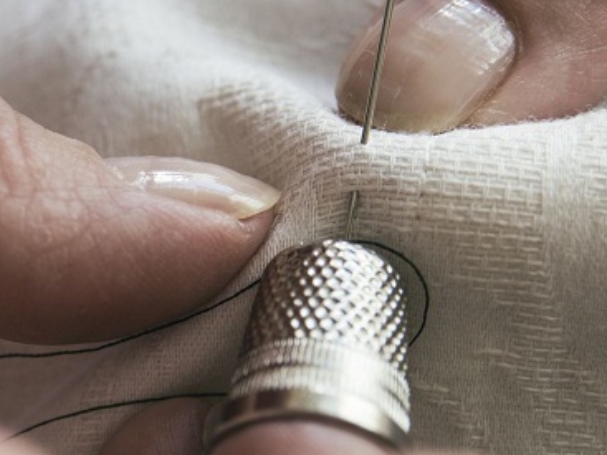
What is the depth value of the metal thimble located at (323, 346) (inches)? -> 6.0 inches.
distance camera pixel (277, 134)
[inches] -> 6.9 inches.
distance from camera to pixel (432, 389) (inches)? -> 6.6 inches.
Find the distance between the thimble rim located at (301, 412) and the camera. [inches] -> 5.8 inches.
